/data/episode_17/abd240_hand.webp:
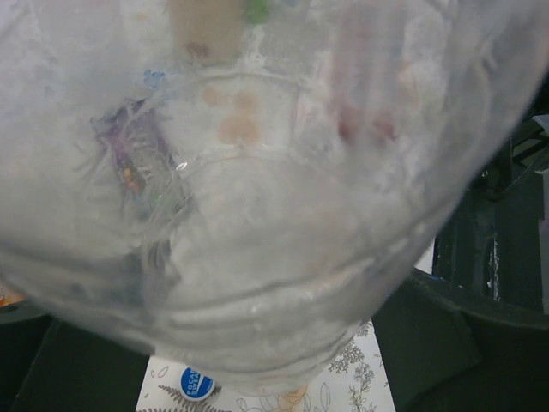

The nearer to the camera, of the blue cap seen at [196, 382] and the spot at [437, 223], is the blue cap seen at [196, 382].
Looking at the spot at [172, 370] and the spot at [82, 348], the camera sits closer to the spot at [82, 348].
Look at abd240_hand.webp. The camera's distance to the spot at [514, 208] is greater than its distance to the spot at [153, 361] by 11.7 centimetres.
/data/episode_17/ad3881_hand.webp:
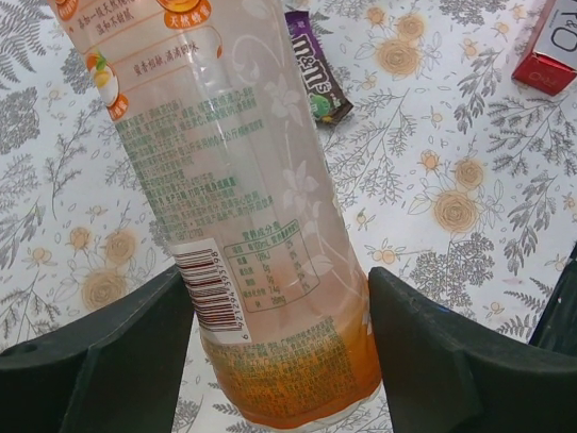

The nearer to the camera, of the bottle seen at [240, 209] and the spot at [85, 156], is the bottle seen at [240, 209].
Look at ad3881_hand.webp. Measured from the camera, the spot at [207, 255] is 11.5 centimetres away.
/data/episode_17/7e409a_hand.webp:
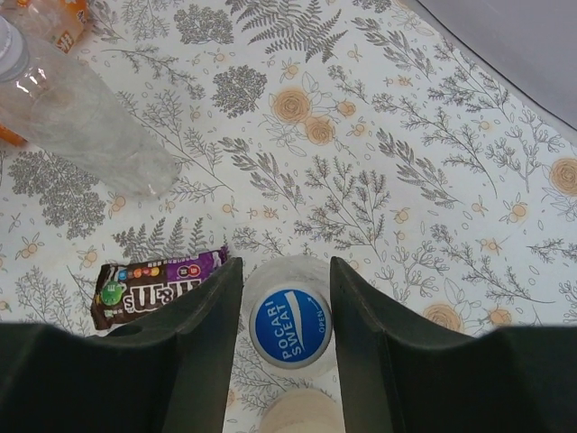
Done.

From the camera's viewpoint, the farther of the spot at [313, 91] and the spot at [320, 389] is the spot at [313, 91].
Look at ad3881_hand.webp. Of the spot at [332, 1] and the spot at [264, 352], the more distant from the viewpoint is the spot at [332, 1].
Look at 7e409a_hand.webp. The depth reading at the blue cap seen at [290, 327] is 12.5 centimetres.
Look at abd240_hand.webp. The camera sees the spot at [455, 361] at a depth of 8.2 centimetres.
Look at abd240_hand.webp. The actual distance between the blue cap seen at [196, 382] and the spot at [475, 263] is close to 30.3 centimetres.
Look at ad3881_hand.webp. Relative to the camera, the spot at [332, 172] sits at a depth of 39.8 centimetres.
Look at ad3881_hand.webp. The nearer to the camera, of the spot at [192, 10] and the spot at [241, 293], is the spot at [192, 10].
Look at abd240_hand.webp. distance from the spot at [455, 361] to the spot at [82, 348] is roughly 9.3 centimetres
